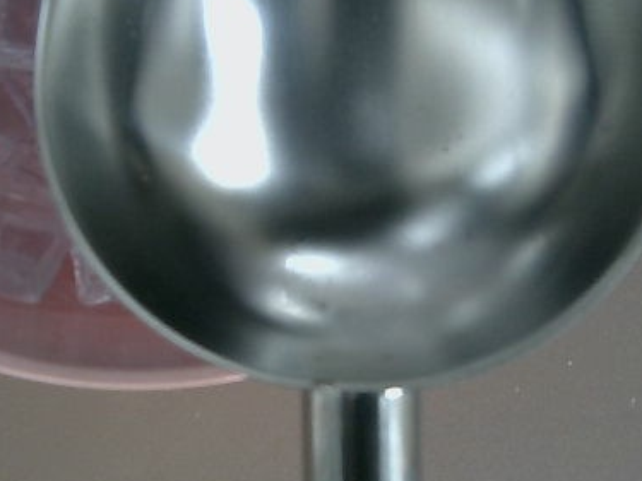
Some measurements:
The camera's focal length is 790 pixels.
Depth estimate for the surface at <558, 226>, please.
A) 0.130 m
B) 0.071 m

A

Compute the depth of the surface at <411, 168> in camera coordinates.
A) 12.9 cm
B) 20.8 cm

A

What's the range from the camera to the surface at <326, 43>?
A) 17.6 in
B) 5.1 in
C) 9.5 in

B

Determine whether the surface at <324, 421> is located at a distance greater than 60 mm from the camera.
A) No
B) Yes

B

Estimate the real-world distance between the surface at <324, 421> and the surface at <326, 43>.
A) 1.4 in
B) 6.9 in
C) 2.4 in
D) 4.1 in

C

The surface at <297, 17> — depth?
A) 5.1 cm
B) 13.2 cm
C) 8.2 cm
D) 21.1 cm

B

